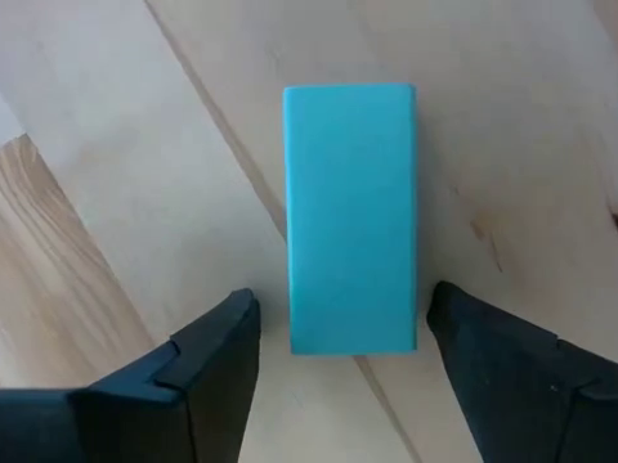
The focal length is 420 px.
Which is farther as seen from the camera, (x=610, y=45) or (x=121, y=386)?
(x=610, y=45)

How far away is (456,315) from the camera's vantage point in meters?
0.091

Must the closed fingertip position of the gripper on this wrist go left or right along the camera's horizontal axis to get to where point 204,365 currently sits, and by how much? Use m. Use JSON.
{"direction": "left", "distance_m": 0.027}

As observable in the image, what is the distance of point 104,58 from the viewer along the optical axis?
0.096m

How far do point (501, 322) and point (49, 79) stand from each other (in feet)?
0.369

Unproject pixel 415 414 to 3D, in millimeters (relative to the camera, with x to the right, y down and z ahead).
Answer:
(27, 46, 104)

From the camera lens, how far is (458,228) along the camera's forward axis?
101mm

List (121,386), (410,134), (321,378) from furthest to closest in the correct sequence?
(321,378) > (410,134) > (121,386)

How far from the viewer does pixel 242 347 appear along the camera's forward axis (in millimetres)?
84

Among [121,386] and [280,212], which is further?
[280,212]

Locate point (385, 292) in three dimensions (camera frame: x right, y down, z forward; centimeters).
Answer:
(1.5, 1.2, 8.3)

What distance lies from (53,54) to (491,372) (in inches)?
4.60

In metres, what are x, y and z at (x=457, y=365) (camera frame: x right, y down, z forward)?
(0.033, 0.030, 0.092)

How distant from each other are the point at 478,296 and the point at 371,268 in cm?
3.5

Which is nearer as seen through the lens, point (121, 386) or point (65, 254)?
point (121, 386)

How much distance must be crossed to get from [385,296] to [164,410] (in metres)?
0.047

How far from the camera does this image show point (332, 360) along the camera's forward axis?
10.3cm

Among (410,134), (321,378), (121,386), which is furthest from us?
(321,378)

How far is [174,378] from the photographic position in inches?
2.39

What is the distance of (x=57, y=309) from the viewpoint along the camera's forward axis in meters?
0.100

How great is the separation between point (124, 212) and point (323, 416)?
0.229 feet

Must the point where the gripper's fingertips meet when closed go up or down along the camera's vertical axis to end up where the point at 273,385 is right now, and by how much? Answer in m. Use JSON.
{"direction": "down", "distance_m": 0.018}

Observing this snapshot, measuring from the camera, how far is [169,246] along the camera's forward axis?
0.100m

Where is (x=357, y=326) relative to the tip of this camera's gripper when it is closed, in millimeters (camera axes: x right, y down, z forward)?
(0, -1, -26)

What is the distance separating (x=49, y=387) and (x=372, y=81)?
10.8 centimetres

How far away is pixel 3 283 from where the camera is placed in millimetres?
100

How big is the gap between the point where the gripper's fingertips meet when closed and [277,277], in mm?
22
